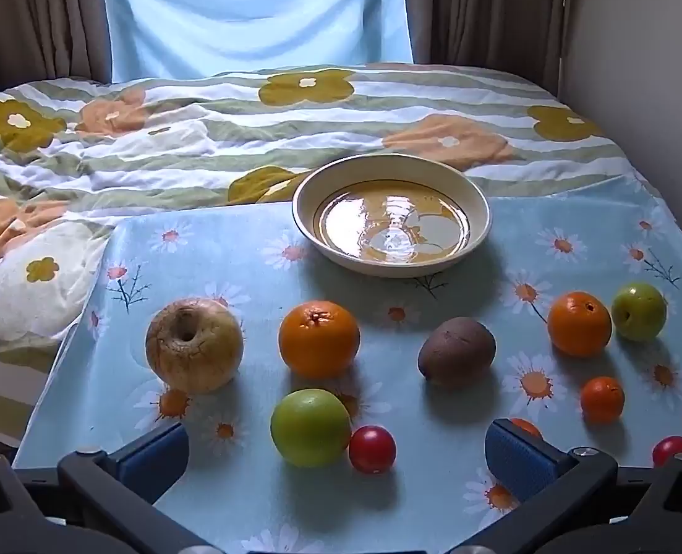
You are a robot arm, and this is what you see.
Q: Pixel (579, 87) or pixel (179, 250), farther from camera?
A: pixel (579, 87)
Q: What is the depth value of pixel (541, 98) (mm)? Don't use digits.
A: one thousand two hundred thirty-eight millimetres
Q: Can you see whether pixel (324, 334) or pixel (404, 42) is farther from the camera?
A: pixel (404, 42)
